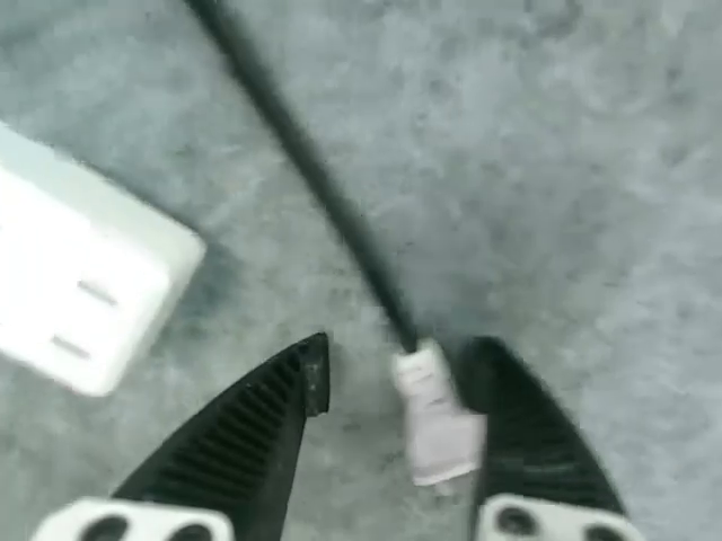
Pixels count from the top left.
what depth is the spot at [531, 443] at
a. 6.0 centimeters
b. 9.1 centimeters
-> b
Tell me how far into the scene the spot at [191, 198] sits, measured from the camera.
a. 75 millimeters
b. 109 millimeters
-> b
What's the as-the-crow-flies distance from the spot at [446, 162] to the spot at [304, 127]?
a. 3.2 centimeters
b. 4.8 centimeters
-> a
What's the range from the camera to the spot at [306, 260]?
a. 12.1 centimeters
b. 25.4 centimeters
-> a
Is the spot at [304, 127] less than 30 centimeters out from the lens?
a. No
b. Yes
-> b
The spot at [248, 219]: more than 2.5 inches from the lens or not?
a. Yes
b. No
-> a
